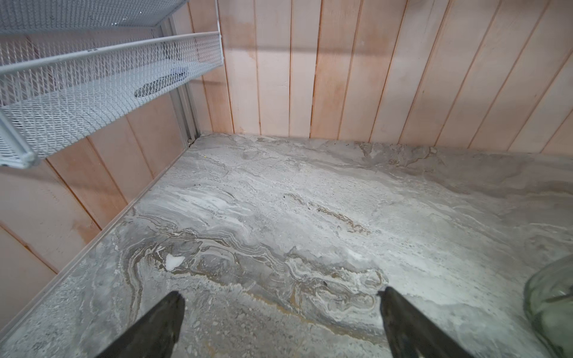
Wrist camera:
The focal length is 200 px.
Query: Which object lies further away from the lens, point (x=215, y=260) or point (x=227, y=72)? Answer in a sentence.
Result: My answer is point (x=227, y=72).
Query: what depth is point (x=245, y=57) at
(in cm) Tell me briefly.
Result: Close to 40.8 centimetres.
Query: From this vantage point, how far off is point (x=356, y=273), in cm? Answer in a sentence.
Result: I'd say 21.0 centimetres.
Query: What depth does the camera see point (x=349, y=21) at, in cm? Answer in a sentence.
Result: It's 35.6 centimetres away.
